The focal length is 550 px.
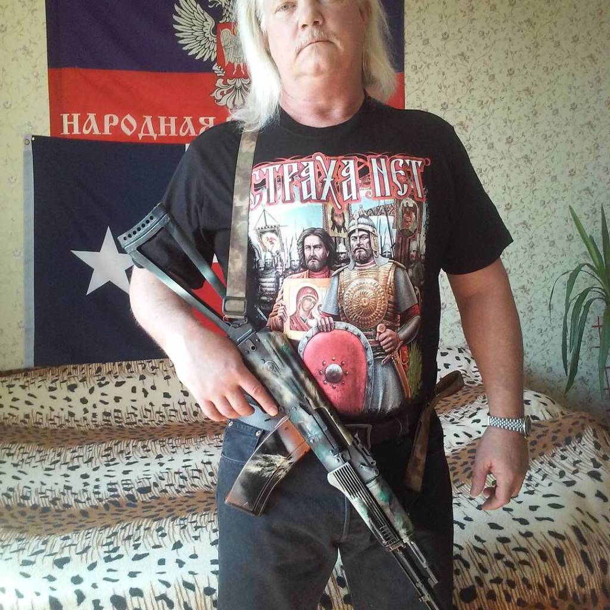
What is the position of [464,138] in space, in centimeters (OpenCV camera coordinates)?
(71, -74, 246)

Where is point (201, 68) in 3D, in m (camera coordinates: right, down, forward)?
(-0.43, -0.97, 2.27)

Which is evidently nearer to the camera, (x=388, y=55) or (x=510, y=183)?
(x=388, y=55)

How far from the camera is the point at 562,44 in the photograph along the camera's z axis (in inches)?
95.0

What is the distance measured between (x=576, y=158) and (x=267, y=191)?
2.23 m

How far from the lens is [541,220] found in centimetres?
249

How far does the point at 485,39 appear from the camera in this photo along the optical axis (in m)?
2.40

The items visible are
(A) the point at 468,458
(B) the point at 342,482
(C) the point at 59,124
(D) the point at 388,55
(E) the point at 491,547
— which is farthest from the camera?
(C) the point at 59,124

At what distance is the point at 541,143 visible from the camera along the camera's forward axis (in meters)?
2.46

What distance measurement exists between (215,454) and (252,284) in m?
1.26

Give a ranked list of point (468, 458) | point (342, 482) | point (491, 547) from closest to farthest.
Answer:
point (342, 482) < point (491, 547) < point (468, 458)

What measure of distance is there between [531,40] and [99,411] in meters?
2.38

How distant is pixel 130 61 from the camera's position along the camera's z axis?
219 cm

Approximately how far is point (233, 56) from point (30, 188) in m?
0.98

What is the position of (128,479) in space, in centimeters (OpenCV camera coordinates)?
(-53, 53, 167)

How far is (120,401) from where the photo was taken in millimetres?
2148

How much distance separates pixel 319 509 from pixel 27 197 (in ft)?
6.55

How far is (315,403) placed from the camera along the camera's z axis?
667 millimetres

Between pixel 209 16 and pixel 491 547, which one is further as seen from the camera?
pixel 209 16

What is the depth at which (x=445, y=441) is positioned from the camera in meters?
1.84

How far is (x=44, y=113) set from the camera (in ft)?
7.19

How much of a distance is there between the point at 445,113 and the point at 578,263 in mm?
904

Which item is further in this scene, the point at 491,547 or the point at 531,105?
the point at 531,105
